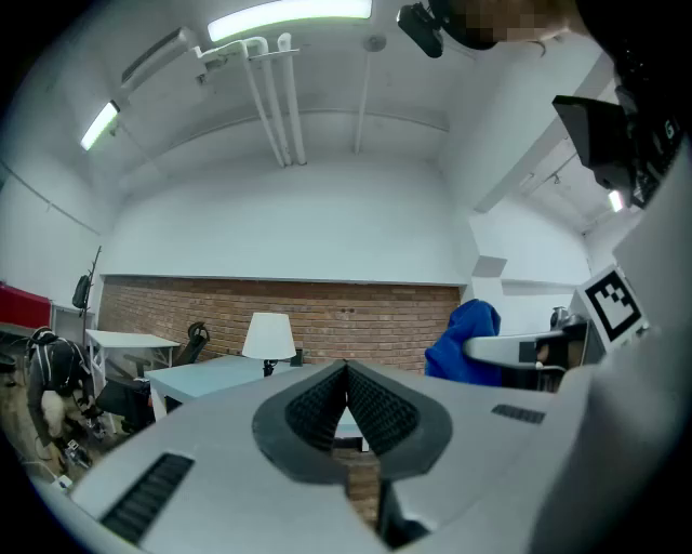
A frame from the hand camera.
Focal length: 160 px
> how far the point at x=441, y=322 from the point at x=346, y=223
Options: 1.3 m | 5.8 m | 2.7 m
1.3 m
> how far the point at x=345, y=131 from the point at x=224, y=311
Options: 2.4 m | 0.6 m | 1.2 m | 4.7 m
2.4 m
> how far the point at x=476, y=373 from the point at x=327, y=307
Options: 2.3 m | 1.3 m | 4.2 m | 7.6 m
1.3 m
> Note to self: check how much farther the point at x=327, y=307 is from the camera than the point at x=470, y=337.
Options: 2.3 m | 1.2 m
1.2 m
